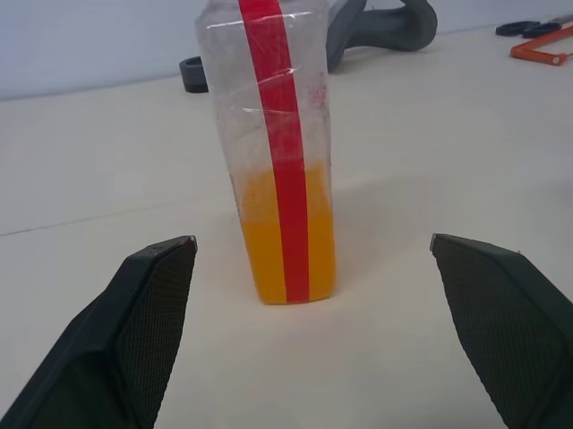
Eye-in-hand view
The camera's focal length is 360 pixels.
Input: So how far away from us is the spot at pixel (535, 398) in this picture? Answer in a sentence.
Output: Looking through the camera, the spot at pixel (535, 398) is about 6.2 cm away.
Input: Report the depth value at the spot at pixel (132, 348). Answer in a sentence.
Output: In camera coordinates, the spot at pixel (132, 348) has a depth of 6.2 cm.
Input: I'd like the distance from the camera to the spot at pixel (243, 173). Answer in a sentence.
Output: From where the picture was taken, the spot at pixel (243, 173) is about 15.0 cm away.
